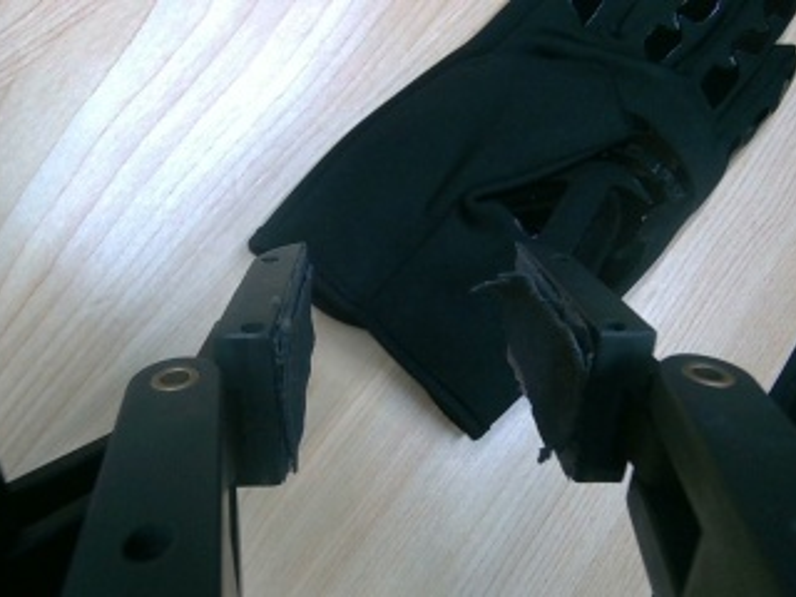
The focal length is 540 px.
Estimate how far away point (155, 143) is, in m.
0.173
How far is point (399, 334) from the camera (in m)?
0.157
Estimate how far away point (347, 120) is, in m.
0.184
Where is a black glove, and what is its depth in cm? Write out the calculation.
Position in the image: (560, 138)
Edges: (453, 53), (656, 255)
Size in the image = √((656 - 453)² + (255 - 53)²) = 286 px
Actual size ≈ 9.6 cm
Distance = focal length · actual size / size in the image = 540 · 9.6 / 286 = 18.1 cm
